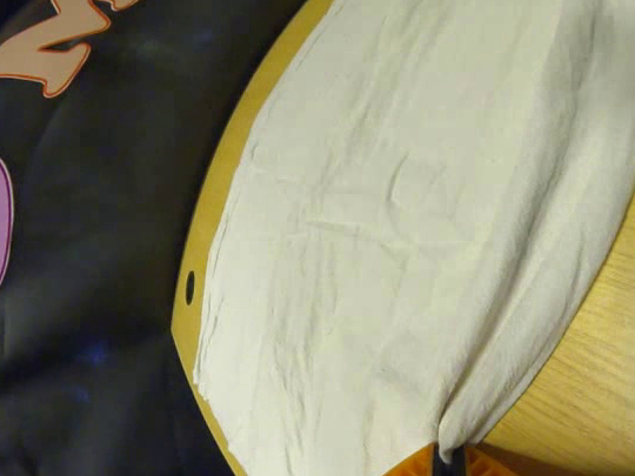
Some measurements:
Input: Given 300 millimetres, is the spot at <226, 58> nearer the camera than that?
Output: no
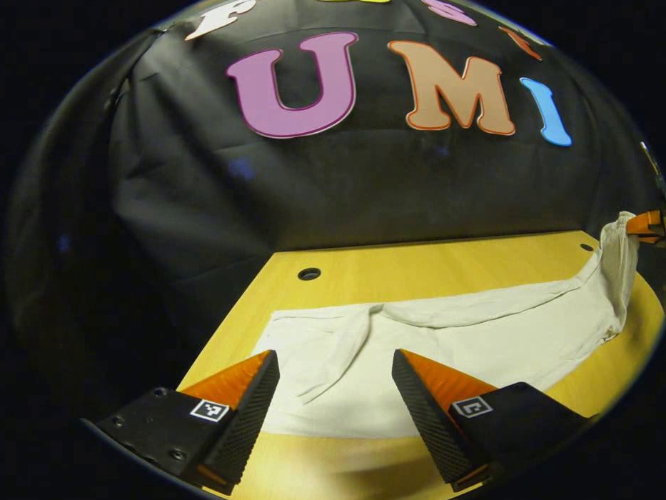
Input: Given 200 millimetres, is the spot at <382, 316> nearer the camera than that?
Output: no
